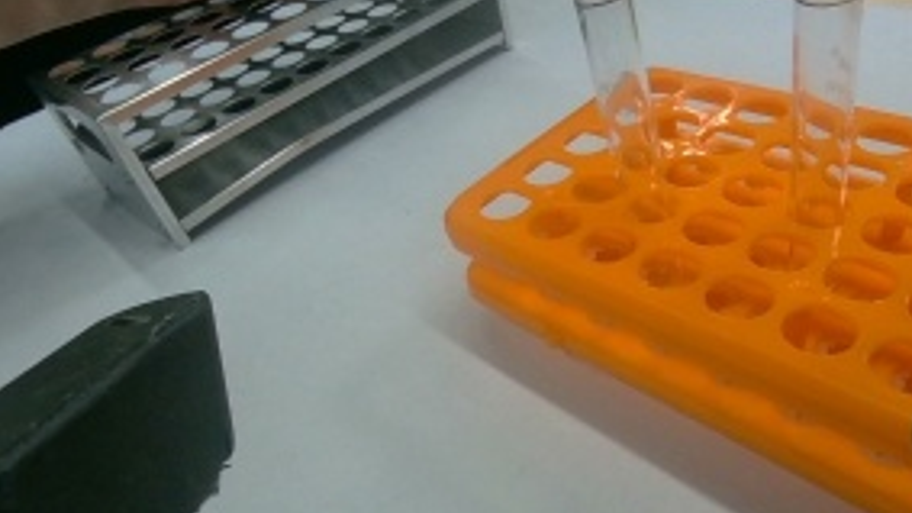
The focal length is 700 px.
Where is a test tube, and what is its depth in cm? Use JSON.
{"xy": [604, 4], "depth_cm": 17.9}
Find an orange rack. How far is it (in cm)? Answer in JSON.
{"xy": [762, 317], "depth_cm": 18.1}
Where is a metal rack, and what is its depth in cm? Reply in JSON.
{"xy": [198, 101], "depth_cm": 34.4}
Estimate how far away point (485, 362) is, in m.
0.26
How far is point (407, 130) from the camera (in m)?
0.40
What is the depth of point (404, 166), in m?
0.37
